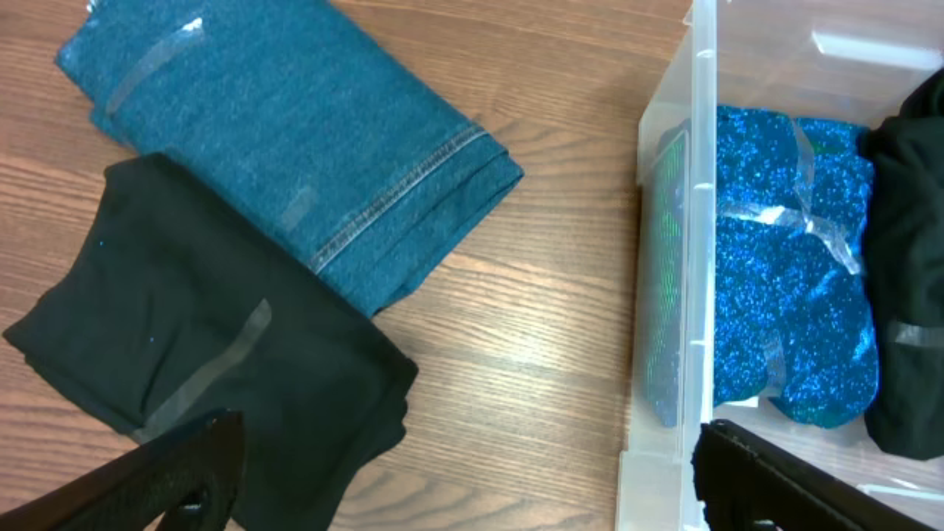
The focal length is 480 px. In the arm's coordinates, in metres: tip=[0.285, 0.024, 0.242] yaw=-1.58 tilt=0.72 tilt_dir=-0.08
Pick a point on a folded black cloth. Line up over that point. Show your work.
Folded black cloth: at (192, 339)
Spot straight below the gripper: (448, 407)
Offset right in the picture ≈ -0.161 m
Offset up in the picture ≈ 0.039 m
Picture right, in the arm's axes = (cos(yaw), sin(yaw)) = (cos(-1.58), sin(-1.58)) = (-0.009, -1.000)
Picture up, in the arm's axes = (-sin(yaw), cos(yaw)) = (1.000, -0.009)
Move = offset right × picture right + offset up × picture up = -0.161 × (-0.009, -1.000) + 0.039 × (1.000, -0.009) = (0.040, 0.161) m
New position = tip + move = (0.285, 0.024) + (0.040, 0.161) = (0.325, 0.185) m
Distance to move = √(0.040² + 0.161²) = 0.166 m
Lined up before moving (within 0.02 m)? 0.166 ≥ 0.02, so no
